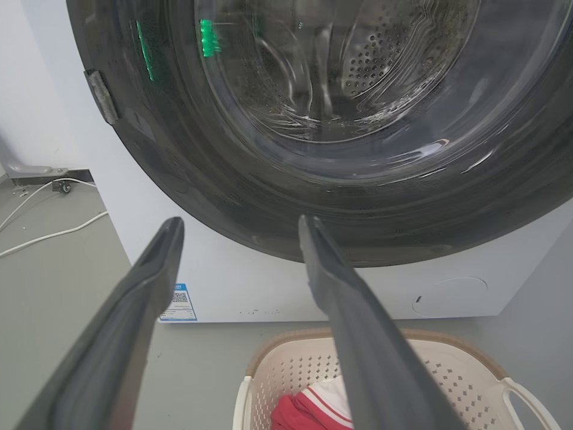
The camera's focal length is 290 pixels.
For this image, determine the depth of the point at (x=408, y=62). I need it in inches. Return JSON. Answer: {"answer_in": 12.9}
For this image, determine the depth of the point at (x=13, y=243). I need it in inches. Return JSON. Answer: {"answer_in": 29.2}
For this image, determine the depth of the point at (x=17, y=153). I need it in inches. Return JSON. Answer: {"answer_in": 35.8}
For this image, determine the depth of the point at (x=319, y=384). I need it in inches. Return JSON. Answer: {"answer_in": 17.1}
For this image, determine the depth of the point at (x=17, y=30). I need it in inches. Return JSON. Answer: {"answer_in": 27.0}
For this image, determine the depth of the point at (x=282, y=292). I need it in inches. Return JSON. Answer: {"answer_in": 18.8}
